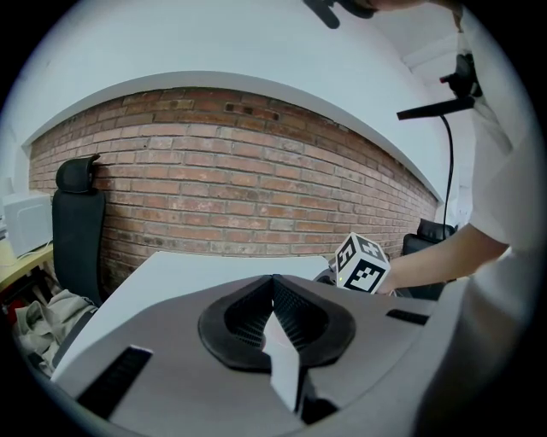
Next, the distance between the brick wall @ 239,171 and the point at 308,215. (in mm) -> 370 mm
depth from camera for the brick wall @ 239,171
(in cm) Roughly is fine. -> 49 cm
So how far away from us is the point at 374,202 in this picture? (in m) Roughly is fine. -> 0.72 m
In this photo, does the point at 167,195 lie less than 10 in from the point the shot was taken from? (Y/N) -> N
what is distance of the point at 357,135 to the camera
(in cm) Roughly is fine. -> 59 cm
